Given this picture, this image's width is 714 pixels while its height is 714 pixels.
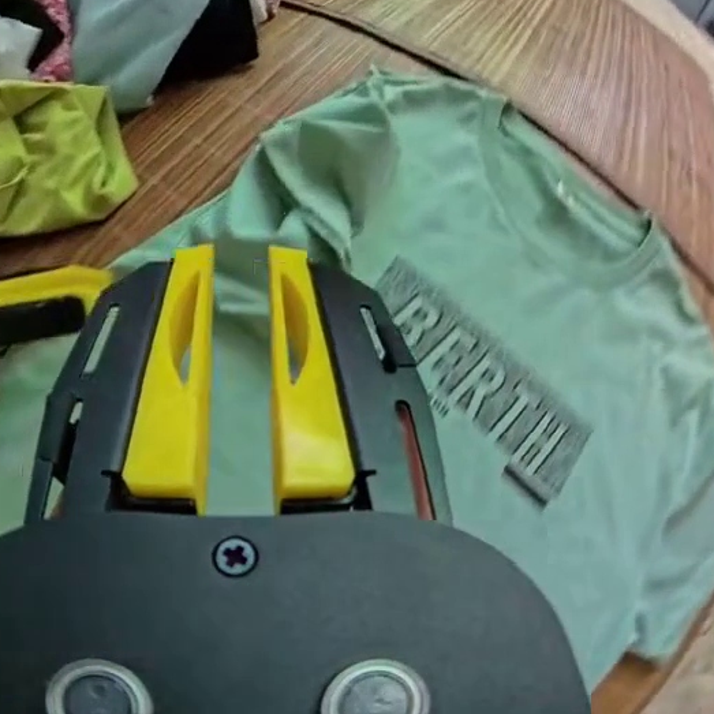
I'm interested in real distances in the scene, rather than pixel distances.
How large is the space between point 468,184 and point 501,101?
0.492ft

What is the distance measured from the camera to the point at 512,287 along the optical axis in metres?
0.40

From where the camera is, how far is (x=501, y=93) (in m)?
0.46

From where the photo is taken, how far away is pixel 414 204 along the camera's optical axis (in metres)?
0.41

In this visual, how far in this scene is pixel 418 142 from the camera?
1.393 feet

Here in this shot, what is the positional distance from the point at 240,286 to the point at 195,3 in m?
0.40

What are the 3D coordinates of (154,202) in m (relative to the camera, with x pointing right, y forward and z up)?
(-0.224, 0.364, 0.171)

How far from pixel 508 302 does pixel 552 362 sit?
78 mm

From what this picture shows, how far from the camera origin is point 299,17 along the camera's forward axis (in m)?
0.46

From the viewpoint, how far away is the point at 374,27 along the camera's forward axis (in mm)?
465

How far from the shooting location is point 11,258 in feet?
1.03

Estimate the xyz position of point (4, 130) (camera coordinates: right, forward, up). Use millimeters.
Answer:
(-403, 259, 255)

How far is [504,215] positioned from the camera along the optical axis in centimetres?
42.0

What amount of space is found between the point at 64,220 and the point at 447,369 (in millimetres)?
443

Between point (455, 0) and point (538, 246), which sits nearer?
point (538, 246)

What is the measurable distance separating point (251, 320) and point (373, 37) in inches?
18.87

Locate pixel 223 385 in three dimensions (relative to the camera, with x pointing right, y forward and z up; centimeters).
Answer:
(-12.0, 33.9, -2.9)

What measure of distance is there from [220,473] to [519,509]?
28.7 centimetres

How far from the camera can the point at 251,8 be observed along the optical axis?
1.255ft

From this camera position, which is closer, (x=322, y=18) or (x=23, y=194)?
(x=23, y=194)
